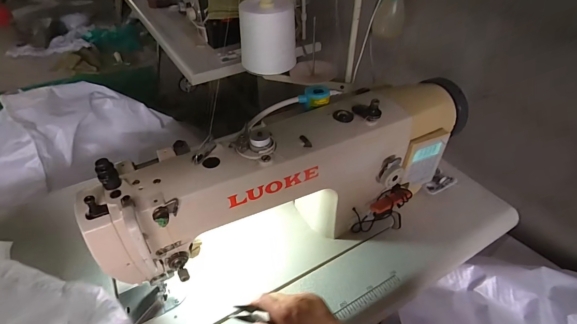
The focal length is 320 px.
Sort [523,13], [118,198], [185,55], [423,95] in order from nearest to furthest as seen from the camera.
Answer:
[118,198], [423,95], [523,13], [185,55]

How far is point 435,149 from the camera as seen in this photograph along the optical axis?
0.54m

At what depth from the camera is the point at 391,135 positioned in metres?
0.48

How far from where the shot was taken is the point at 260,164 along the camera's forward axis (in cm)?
38.8

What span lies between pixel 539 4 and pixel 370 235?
0.61 meters

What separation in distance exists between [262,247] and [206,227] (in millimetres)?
198

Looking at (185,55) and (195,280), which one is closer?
(195,280)

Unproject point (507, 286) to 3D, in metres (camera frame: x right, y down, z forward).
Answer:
(0.448, 0.256, 0.648)

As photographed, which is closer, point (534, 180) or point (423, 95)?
point (423, 95)

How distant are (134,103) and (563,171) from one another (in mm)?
1272

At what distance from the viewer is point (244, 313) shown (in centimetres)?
45.3

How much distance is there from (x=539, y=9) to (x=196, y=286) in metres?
0.87

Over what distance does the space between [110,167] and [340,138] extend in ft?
0.92

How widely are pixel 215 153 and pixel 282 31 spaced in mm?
523

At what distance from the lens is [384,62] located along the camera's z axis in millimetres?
1064

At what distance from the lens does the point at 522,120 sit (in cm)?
78.6

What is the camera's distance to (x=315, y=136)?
16.70 inches

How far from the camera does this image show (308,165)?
0.42 metres

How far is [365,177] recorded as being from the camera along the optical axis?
20.15 inches

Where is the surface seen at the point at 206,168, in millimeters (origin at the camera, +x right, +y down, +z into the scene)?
(-98, 8, 377)

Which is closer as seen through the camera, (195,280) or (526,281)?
(195,280)

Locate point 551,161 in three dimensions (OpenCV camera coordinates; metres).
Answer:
(0.571, -0.001, 0.688)

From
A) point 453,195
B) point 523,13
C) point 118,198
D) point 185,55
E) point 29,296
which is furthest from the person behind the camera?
point 185,55
